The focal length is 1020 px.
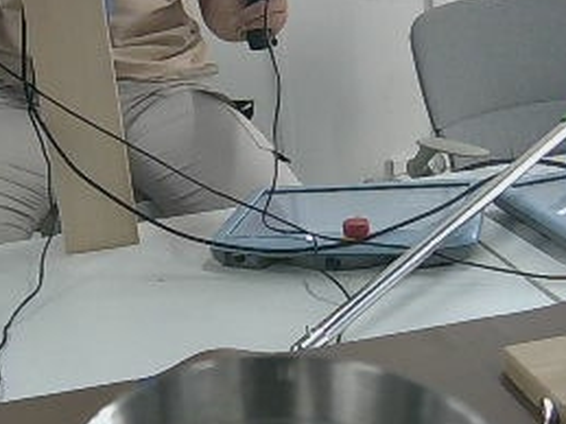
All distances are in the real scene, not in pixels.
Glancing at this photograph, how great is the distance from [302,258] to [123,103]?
2.067ft

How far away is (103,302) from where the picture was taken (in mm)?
1088

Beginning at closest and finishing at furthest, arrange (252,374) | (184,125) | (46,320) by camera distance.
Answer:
(252,374) → (46,320) → (184,125)

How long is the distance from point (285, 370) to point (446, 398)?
4.5 cm

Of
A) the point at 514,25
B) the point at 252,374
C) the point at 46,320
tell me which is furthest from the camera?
the point at 514,25

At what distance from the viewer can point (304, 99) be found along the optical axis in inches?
104.48

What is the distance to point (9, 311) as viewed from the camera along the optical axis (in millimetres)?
1091

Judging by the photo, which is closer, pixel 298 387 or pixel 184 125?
pixel 298 387

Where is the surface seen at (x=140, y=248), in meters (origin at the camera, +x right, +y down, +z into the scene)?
(-0.176, 0.045, 1.252)

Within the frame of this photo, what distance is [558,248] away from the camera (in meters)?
1.120

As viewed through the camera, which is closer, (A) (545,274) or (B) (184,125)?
(A) (545,274)

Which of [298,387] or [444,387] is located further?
[444,387]

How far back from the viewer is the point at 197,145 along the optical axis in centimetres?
154.1

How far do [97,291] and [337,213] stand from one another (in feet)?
0.976

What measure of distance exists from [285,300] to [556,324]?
404 millimetres

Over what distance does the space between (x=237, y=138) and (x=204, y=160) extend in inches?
2.48

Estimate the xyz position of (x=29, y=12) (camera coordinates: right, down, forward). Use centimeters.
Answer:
(-29.5, -23.3, 117.1)

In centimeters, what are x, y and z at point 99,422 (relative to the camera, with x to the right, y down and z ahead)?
(-4.7, 5.4, 25.5)

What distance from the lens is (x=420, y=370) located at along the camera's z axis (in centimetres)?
64.1

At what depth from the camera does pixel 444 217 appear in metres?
1.141

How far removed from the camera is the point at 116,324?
3.386 feet

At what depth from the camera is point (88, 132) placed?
3.981 ft

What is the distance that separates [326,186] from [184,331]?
1.231 ft
